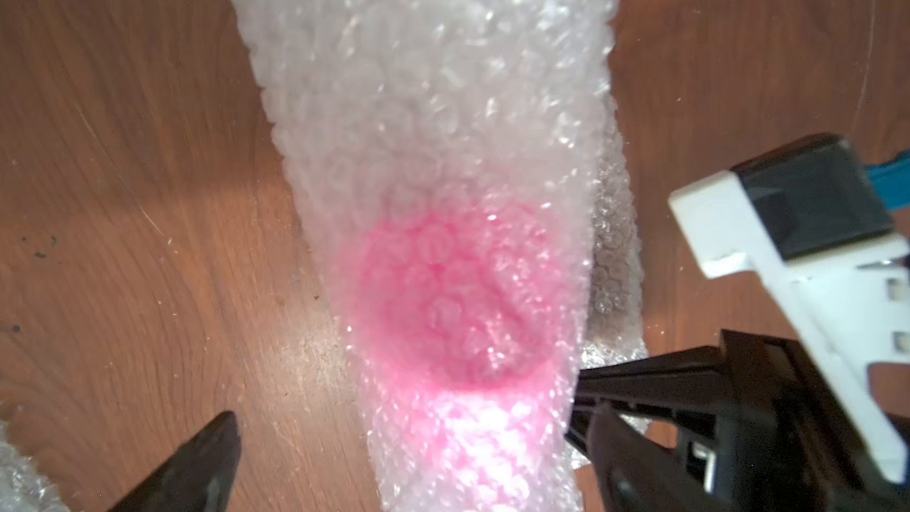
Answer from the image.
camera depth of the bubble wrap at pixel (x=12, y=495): 166 millimeters
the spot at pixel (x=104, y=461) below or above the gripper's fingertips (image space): below
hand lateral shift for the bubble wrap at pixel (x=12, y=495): left 192 millimeters
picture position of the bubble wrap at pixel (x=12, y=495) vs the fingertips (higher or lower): lower
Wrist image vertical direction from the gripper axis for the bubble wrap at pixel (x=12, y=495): down
